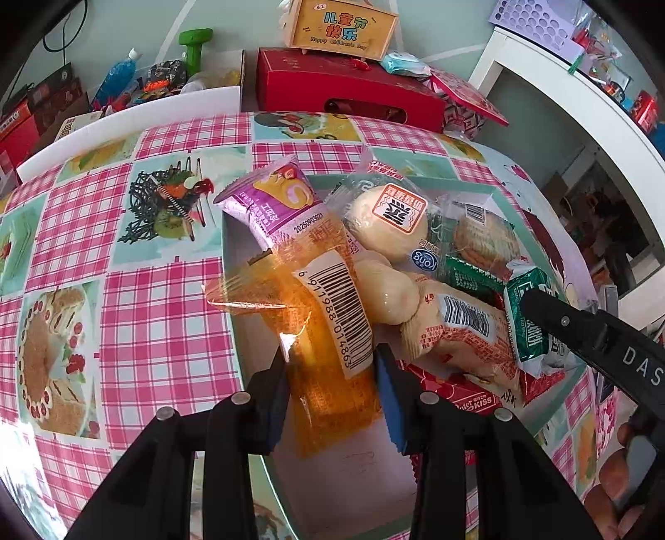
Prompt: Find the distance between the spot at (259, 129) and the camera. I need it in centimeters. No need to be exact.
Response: ~22 cm

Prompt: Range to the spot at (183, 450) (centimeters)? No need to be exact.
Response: ~6 cm

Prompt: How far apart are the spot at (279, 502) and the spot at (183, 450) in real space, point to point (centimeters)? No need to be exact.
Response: ~6 cm

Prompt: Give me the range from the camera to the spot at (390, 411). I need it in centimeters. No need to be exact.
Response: ~8 cm

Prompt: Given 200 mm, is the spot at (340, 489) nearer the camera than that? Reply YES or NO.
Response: YES

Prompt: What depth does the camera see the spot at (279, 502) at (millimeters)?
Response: ~81 mm

